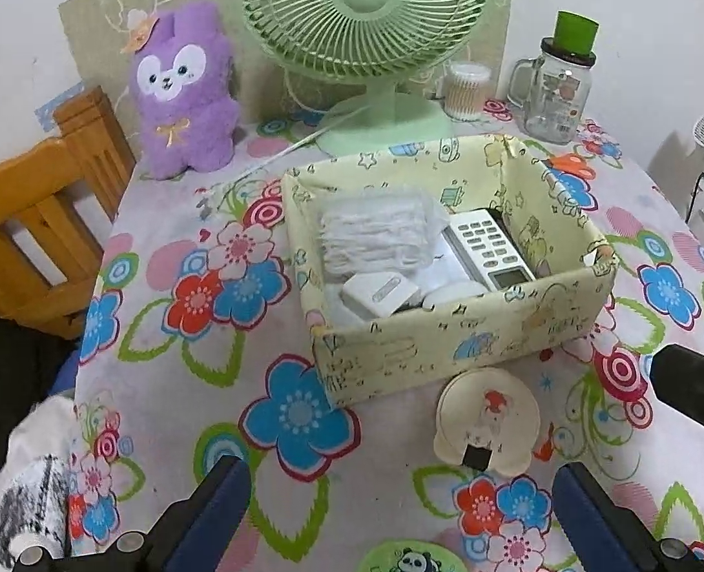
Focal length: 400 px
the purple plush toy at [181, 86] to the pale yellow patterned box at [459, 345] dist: 40.9 cm
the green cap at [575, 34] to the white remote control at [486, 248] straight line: 31.5 cm
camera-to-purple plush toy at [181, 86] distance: 38.6 cm
